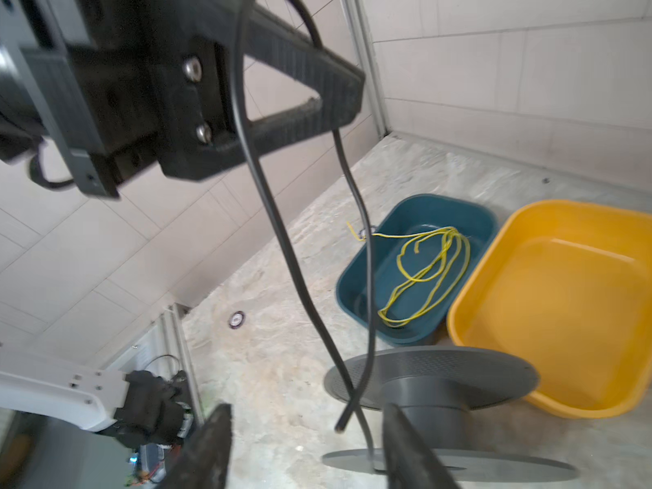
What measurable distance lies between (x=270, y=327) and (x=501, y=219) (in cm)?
44.7

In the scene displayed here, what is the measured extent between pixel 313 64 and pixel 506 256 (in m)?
0.422

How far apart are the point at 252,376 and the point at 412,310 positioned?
298mm

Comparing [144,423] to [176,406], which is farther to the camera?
[176,406]

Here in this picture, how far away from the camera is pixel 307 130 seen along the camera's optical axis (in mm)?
118

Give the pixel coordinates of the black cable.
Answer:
[294, 271]

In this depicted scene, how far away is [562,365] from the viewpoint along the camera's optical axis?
13.11 inches

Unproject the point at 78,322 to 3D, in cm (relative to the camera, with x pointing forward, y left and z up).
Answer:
(58.6, 57.5, -16.9)

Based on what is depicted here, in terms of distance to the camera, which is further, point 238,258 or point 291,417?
point 238,258

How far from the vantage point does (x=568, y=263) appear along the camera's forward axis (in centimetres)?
39.9

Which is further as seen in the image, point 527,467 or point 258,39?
point 527,467

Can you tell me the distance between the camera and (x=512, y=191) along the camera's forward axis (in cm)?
51.1

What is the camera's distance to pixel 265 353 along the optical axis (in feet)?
1.627

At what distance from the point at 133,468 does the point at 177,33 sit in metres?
0.603

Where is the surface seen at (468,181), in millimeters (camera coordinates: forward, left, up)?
(562, -272, 111)

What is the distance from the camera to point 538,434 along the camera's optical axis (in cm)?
30.6

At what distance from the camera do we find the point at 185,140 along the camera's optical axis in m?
0.113

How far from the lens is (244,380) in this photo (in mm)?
478
